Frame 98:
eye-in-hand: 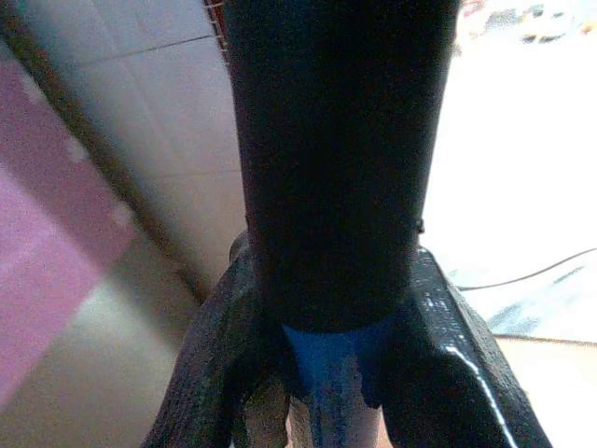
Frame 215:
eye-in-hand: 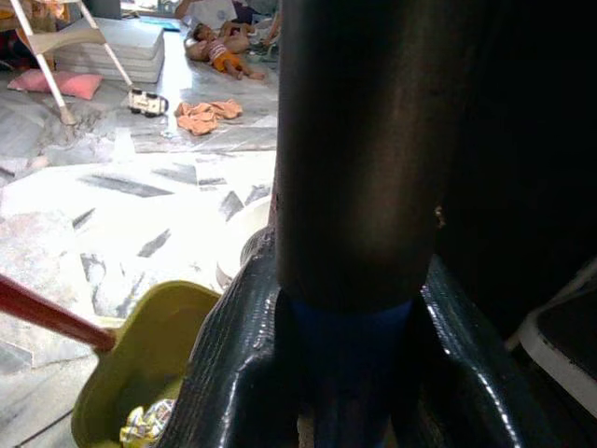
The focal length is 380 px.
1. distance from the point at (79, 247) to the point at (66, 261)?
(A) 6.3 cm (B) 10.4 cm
(A) 6.3 cm
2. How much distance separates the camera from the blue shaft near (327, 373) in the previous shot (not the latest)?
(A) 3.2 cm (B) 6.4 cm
(B) 6.4 cm
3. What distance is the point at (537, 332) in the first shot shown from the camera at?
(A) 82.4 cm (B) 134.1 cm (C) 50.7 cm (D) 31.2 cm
(A) 82.4 cm
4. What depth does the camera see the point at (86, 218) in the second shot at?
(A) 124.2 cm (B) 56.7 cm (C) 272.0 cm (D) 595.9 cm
(A) 124.2 cm
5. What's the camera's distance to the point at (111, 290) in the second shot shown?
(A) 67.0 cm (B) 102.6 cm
(B) 102.6 cm
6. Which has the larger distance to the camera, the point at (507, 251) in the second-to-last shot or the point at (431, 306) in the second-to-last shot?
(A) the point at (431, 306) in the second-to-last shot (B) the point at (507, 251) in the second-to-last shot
(B) the point at (507, 251) in the second-to-last shot
